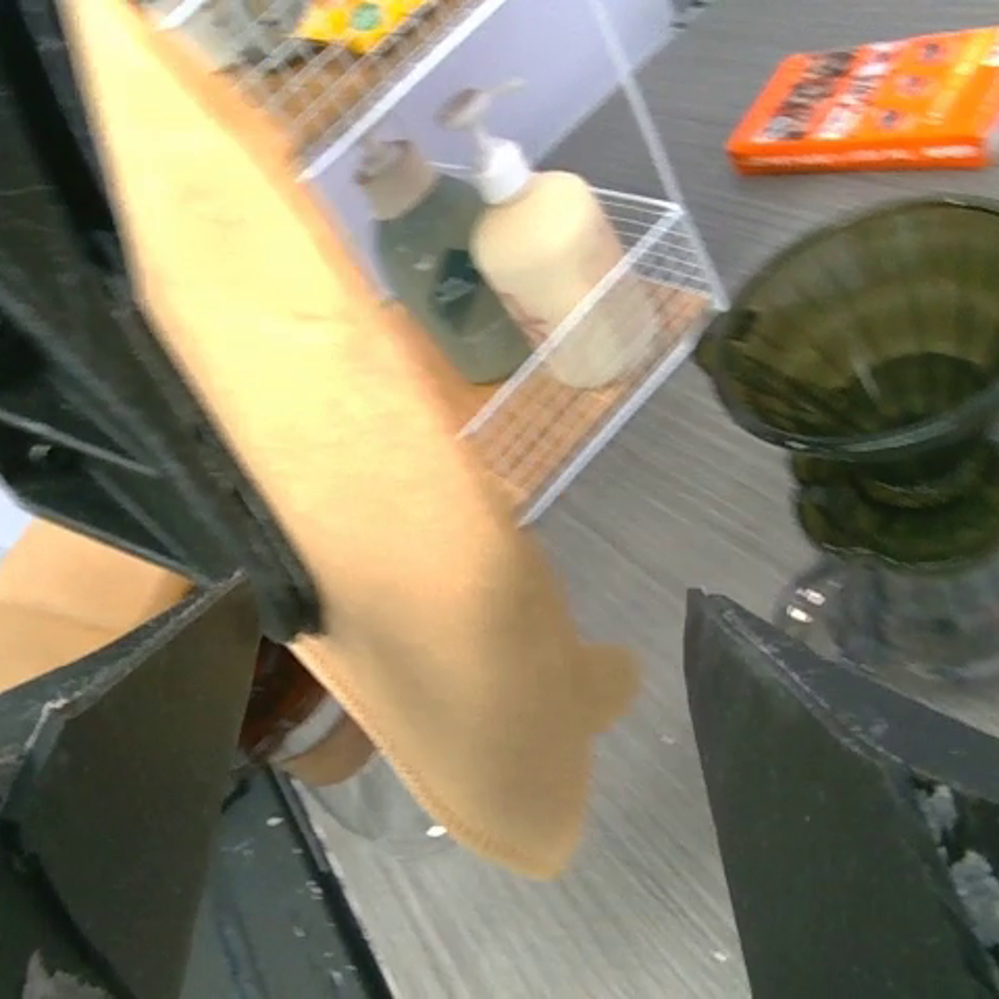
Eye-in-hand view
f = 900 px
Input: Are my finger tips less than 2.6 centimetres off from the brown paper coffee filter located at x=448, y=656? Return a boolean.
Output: True
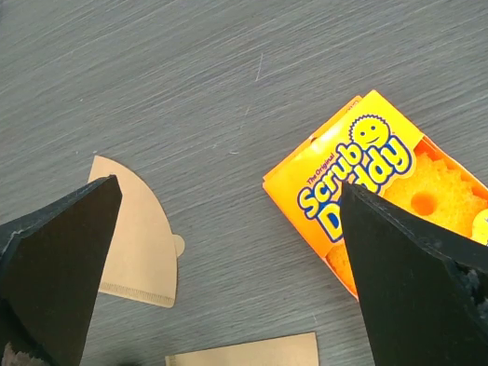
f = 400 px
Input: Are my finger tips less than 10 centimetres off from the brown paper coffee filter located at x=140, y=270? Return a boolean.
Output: False
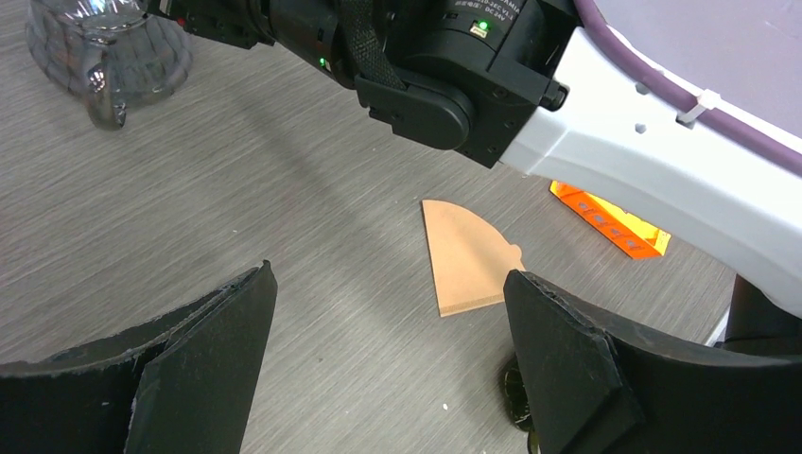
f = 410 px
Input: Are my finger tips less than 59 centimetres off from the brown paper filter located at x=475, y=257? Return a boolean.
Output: True
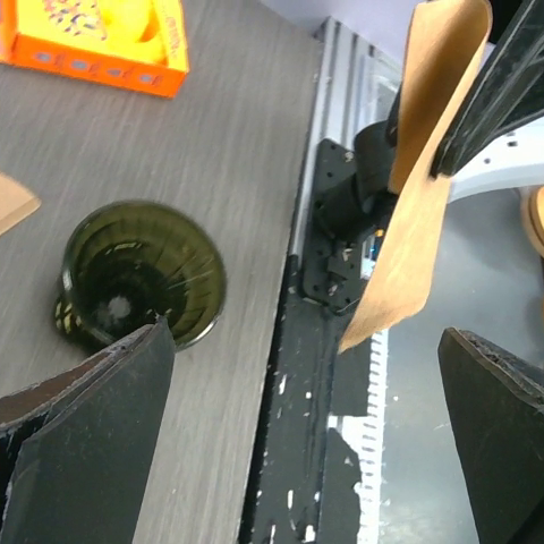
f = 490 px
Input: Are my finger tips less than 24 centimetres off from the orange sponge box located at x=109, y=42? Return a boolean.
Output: False
